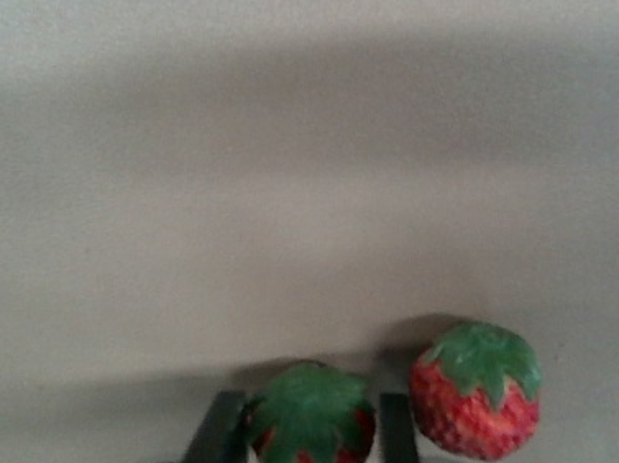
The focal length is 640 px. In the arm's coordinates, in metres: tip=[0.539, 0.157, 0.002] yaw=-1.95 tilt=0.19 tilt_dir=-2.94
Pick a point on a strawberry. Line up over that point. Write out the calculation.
Strawberry: pixel (311, 426)
Where the gripper would land: (316, 430)
Offset right in the image: about -0.001 m
Offset up in the image: about 0.014 m
Image right, in the arm's axes = (cos(yaw), sin(yaw)) = (cos(-1.95), sin(-1.95)) = (-0.370, -0.929)
Image up, in the arm's axes = (-sin(yaw), cos(yaw)) = (0.929, -0.370)
Move = offset right * image right + offset up * image up = -0.001 * (-0.370, -0.929) + 0.014 * (0.929, -0.370) = (0.013, -0.004) m
Target = tip + move = (0.539, 0.157) + (0.013, -0.004) = (0.552, 0.153) m
Length of the move = sqrt(0.013^2 + (-0.004)^2) = 0.014 m
Lined up before the move (within 0.02 m)? 0.014 < 0.02, so yes
